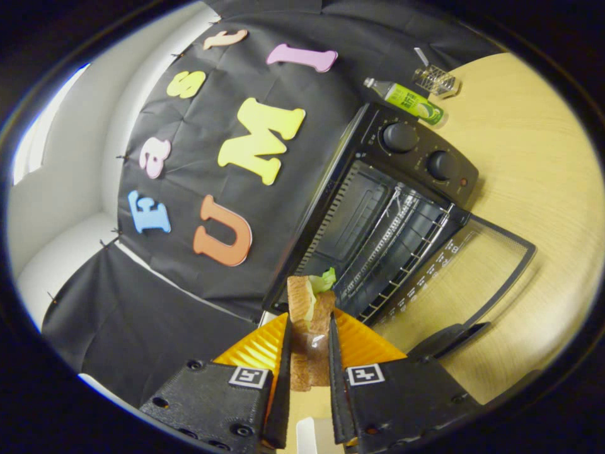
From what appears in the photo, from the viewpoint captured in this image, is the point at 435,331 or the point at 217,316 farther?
the point at 217,316

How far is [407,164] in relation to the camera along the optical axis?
7.53 inches

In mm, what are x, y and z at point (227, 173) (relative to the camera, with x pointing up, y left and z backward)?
(249, 306, -763)

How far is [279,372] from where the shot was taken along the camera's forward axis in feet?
0.21

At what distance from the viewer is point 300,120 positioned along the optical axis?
65.3 cm

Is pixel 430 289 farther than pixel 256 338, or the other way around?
pixel 430 289

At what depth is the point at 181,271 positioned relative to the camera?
0.88 m

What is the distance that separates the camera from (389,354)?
0.234 ft

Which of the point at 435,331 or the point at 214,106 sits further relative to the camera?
the point at 214,106

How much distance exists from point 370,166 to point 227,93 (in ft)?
2.81

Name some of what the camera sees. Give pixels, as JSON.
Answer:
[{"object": "green bottle", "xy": [411, 101]}, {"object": "bare wire rack", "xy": [399, 246]}, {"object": "sandwich", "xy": [311, 315]}, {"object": "toaster oven", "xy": [399, 189]}, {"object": "clear glass", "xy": [435, 81]}]

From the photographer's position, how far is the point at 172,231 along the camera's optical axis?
2.825 feet

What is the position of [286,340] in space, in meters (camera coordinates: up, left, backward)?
(-0.072, 0.009, -0.095)

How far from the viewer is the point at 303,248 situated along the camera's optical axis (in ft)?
0.76

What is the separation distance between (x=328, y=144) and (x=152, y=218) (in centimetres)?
95.4

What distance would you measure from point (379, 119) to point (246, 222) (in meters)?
0.70

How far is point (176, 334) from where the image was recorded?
2.245 feet

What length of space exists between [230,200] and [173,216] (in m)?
0.35
